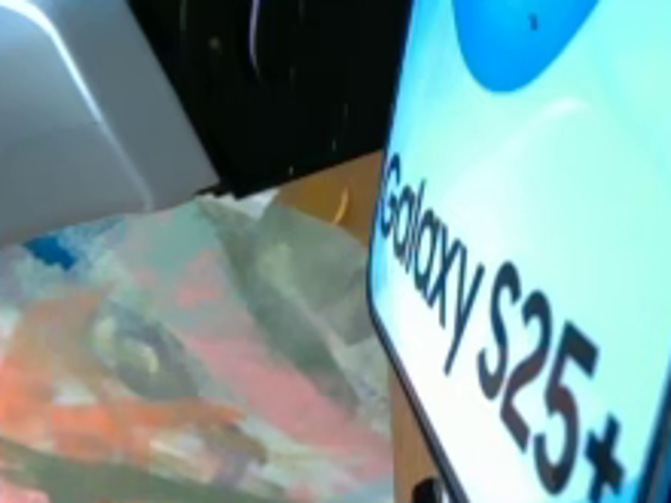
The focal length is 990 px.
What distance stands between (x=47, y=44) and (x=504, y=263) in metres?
0.182

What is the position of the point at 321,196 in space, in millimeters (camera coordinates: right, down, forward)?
(-10, -48, 927)

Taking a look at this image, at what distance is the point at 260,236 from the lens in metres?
0.959

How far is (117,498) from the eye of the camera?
1.199 m

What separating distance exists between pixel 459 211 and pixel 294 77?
15.6 cm

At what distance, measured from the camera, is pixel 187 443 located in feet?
3.722

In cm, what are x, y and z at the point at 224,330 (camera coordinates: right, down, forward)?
(-11.2, 8.4, 103.4)

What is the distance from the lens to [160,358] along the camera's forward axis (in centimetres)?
105.7

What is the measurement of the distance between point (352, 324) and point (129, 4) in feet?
2.672

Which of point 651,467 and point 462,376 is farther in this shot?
point 462,376

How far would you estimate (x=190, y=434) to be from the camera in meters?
1.128

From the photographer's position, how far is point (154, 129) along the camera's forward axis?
23.2cm

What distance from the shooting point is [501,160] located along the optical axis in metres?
0.064

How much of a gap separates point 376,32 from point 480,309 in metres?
0.161

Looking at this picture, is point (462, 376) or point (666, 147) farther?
point (462, 376)

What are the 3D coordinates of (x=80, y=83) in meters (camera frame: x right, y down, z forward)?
(-0.055, -0.036, 0.227)

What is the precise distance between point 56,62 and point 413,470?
0.499m

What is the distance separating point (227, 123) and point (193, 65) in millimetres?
15

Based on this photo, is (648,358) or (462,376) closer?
(648,358)

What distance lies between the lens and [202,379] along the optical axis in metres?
1.073

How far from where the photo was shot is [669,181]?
0.133 feet
